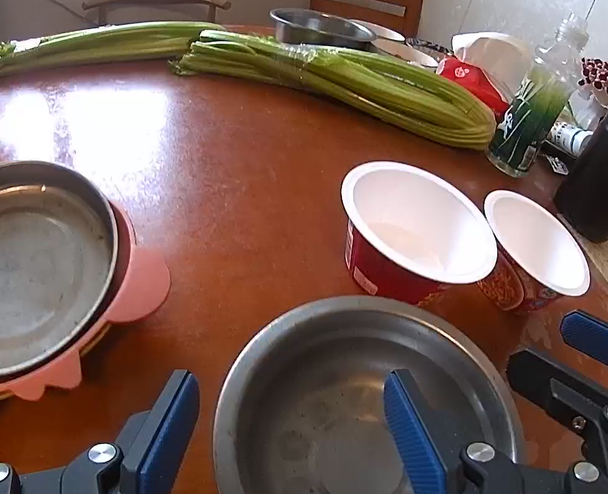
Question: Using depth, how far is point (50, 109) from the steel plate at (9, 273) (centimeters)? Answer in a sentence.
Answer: The 3D distance between point (50, 109) and the steel plate at (9, 273) comes to 25.4 centimeters.

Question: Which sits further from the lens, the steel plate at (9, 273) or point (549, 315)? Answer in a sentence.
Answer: In this photo, of point (549, 315) and the steel plate at (9, 273), the more distant one is point (549, 315).

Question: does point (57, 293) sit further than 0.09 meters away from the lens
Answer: yep

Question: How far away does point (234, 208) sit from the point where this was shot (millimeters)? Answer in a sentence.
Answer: The depth of point (234, 208) is 278 millimeters.

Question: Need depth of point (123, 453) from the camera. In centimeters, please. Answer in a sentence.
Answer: From the viewpoint of this photo, point (123, 453) is 7.1 centimeters away.

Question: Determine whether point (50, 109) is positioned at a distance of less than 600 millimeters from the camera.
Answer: yep

